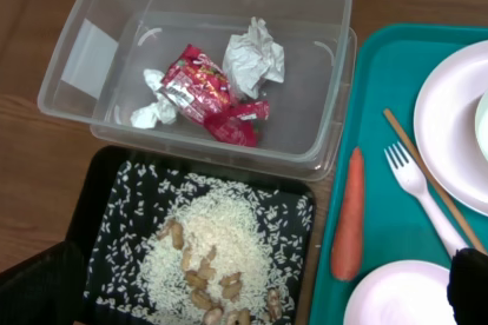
**With the camera turning leftward, would whatever is at the centre of the current view leave the shot later or earlier than the black tray near column 98, row 316?**
Earlier

**Which of the gripper's sides, left or right, faces away from the orange carrot from the wrist camera's view?**
Left

**From the camera's view, which side of the gripper is the orange carrot not on, right or left?**
Left

**Suppose the black tray near column 98, row 316 gets nudged to the right in the picture; would it end up more centred?**
Yes

**If the image centre were the origin and the x-axis pointed left, would the plate near column 457, row 84's x value be negative or positive?**
Negative

